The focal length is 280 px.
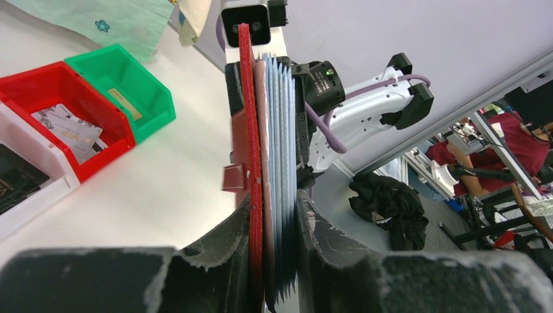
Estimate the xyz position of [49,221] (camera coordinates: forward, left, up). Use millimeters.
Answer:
(417, 348, -96)

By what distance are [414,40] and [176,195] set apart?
695 millimetres

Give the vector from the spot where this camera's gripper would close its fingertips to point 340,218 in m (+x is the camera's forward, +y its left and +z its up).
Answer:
(0.696, -0.181, -0.164)

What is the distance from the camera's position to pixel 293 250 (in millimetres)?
114

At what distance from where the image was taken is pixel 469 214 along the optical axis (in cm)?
410.6

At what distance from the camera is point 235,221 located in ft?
0.32

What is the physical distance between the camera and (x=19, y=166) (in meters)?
0.42

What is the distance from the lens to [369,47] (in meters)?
0.77

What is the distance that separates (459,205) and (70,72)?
15.339 ft

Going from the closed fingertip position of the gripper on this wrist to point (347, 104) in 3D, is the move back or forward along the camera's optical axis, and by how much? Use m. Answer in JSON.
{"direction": "forward", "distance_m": 0.270}

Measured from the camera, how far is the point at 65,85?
19.49 inches

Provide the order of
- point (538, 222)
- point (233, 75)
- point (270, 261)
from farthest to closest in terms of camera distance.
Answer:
point (538, 222)
point (233, 75)
point (270, 261)

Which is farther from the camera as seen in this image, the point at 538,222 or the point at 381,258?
the point at 538,222

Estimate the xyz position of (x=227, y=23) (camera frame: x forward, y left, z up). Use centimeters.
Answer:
(25.3, 4.8, 12.0)

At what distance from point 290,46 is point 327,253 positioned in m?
0.83

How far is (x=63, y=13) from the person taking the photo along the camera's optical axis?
51.7cm

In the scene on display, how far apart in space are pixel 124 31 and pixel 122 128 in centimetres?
20.3

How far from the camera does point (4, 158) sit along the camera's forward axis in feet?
1.37

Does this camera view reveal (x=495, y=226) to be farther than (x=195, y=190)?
Yes

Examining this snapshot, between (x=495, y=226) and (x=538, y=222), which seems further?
(x=495, y=226)

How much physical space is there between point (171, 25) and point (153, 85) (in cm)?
33.9

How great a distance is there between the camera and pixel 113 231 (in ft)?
1.52

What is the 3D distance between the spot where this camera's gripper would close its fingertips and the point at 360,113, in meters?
0.32

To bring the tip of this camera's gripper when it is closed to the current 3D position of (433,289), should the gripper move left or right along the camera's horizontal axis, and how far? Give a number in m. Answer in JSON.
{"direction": "right", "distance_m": 0.019}

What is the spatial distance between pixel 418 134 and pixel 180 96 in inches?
27.89

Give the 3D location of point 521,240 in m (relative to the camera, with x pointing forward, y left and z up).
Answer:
(3.434, -2.958, -1.031)

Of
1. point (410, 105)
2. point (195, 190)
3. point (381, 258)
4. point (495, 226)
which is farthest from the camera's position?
point (495, 226)
